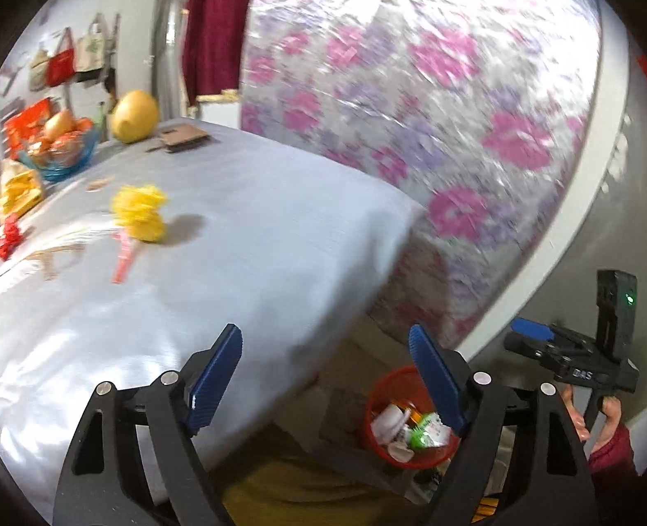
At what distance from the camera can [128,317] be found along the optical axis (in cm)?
12.9

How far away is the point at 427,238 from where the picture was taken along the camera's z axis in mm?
446

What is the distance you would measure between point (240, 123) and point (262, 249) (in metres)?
0.653

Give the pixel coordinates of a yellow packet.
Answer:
(19,192)

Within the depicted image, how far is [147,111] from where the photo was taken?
1.295 ft

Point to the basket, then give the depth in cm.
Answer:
[370,441], 35.5 cm

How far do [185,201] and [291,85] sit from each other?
43.8 centimetres

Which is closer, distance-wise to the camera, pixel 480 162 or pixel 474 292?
pixel 480 162

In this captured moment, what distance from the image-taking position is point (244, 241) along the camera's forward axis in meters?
0.195

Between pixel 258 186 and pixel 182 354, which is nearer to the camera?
pixel 182 354

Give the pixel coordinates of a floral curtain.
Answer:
(408,119)

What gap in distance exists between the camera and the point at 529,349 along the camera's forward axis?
223 millimetres

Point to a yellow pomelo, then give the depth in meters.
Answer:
(135,115), 0.374 meters

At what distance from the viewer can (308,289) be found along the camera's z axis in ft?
0.560

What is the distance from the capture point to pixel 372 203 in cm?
23.5

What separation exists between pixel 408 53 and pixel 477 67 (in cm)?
12.1

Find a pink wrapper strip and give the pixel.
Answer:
[124, 259]

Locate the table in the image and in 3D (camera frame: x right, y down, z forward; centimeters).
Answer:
[244,243], at (-6.2, -1.5, 19.3)

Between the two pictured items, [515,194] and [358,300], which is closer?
[358,300]

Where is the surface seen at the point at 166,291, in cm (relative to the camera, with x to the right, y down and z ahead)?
(-10.8, 1.9, 15.0)

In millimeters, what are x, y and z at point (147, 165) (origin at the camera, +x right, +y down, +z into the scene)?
(-281, -154, 312)

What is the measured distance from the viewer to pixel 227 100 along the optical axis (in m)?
0.732

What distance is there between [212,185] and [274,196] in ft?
0.273
